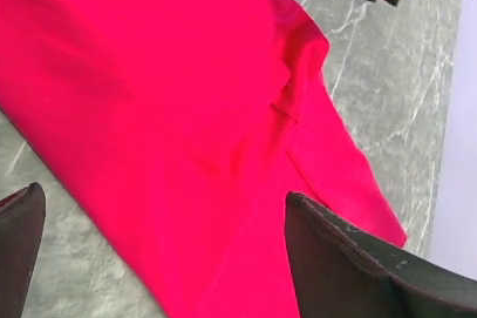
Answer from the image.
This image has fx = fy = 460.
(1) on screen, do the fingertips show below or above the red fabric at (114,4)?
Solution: Below.
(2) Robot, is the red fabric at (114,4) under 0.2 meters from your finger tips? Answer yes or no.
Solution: Yes.
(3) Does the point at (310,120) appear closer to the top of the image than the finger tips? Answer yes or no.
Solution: Yes.
